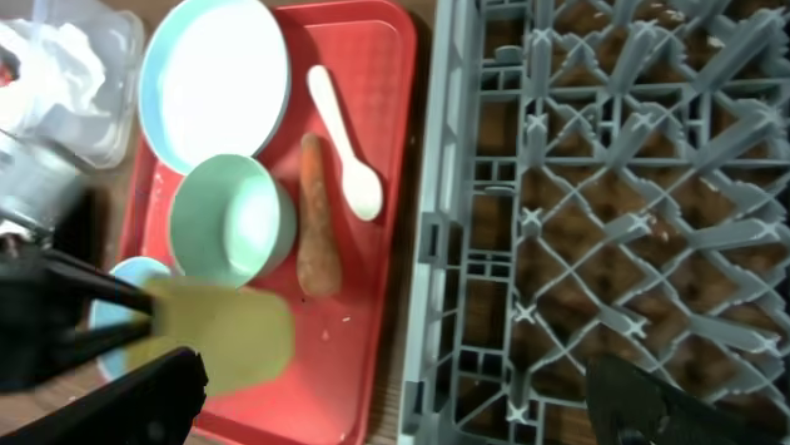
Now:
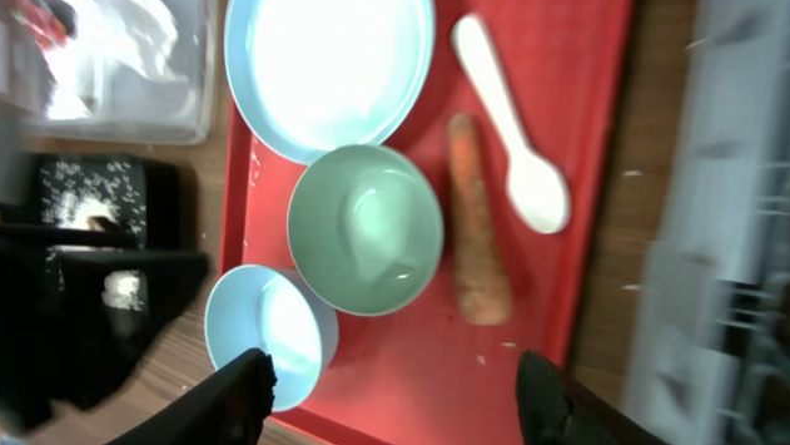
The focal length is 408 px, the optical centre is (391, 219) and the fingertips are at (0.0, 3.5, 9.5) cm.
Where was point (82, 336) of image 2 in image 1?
out of view
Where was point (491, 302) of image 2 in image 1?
[319, 273]
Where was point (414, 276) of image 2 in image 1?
[268, 260]
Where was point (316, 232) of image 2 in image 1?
[192, 227]
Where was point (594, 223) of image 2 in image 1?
[401, 212]
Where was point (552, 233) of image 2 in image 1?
[371, 220]
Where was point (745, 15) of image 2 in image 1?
[449, 59]
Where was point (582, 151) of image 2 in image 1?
[391, 158]
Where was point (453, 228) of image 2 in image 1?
[300, 220]
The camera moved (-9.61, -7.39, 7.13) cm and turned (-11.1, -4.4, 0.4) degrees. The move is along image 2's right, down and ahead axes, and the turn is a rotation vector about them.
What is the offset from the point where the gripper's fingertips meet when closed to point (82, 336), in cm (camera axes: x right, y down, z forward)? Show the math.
Same point in image 1: out of view, so can't triangulate
Estimated depth ~ 17.1 cm
Right of the camera ~ -13.2 cm
Down from the camera ~ 5.0 cm
From the fingertips = (right, down, depth) - fingertips = (-13.2, 5.0, 17.1) - (0.0, 3.5, 9.5) = (-13.2, 1.5, 7.6) cm
Between the fingers? no
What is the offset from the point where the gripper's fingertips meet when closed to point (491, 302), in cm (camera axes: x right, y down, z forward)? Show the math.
Same point in image 1: (319, 273)
Lens distortion: small
With the camera's turn undone = (319, 273) rotated by (11.1, 4.4, -0.4) degrees = (352, 194)
Parallax in x = 352 - 491 = -139 px
Pixels from centre = 352 - 391 = -39 px
Depth = (focal length * move right - pixels from centre * move ahead) / parallax = (408 * (-9.61) - (-39) * 7.13) / (-139) = (-3920.88 - (-278.07)) / (-139) = -3642.81 / (-139) = 26.2 cm
Right of the camera = (x - centre x) * depth / focal length = (491 - 391) * 26.2 / 408 = 6.4 cm
Down from the camera = (y - centre y) * depth / focal length = (302 - 219) * 26.2 / 408 = 5.3 cm
From the fingertips = (right, down, depth) - fingertips = (6.4, 5.3, 26.2) - (0.0, 3.5, 9.5) = (6.4, 1.8, 16.7) cm
Between the fingers? no
